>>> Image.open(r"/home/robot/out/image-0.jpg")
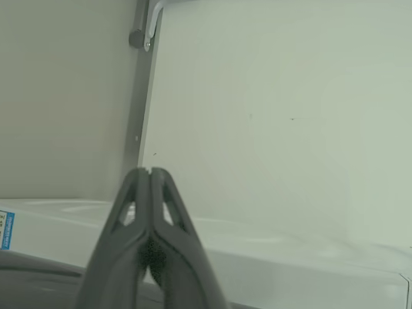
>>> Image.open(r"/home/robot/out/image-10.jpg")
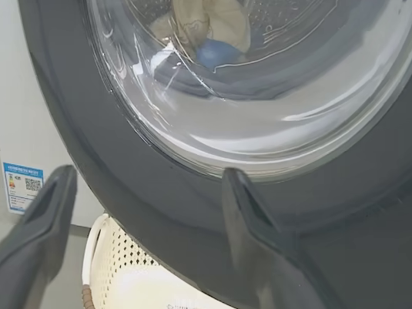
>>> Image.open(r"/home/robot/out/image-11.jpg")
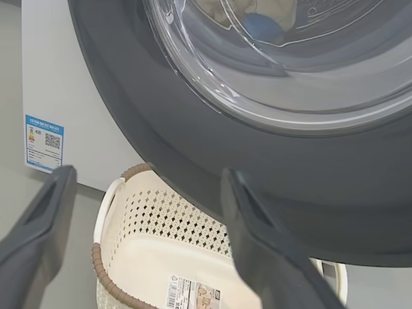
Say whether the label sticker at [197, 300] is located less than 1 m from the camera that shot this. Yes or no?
yes
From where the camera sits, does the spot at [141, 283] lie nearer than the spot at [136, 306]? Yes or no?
no
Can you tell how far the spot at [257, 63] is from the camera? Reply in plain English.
The distance from the camera to the spot at [257, 63] comes out to 0.462 m.
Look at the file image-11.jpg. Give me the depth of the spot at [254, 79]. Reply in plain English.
The distance from the camera to the spot at [254, 79] is 0.462 m.
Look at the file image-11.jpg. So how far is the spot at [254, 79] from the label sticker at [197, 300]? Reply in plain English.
The label sticker at [197, 300] lies at a distance from the spot at [254, 79] of about 0.325 m.
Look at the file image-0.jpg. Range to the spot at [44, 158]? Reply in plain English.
The spot at [44, 158] appears at a camera distance of 0.851 m.
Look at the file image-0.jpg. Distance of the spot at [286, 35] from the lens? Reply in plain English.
Seen from the camera, the spot at [286, 35] lies at a depth of 1.100 m.
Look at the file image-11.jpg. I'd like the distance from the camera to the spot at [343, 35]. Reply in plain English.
In camera coordinates, the spot at [343, 35] has a depth of 0.449 m.
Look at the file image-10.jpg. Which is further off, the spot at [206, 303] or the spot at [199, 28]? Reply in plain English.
As for the spot at [206, 303] and the spot at [199, 28], the farther away is the spot at [206, 303].
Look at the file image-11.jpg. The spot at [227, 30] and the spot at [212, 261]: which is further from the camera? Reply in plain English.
Between the spot at [227, 30] and the spot at [212, 261], the one lying at greater depth is the spot at [212, 261].
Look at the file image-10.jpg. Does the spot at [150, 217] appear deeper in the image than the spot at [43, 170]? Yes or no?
no
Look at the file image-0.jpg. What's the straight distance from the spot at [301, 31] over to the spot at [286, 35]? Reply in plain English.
The spot at [301, 31] and the spot at [286, 35] are 0.038 m apart.
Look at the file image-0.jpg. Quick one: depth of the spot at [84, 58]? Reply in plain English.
The spot at [84, 58] is at a depth of 0.978 m.
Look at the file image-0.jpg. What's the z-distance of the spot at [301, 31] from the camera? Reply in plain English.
The depth at the spot at [301, 31] is 1.090 m.
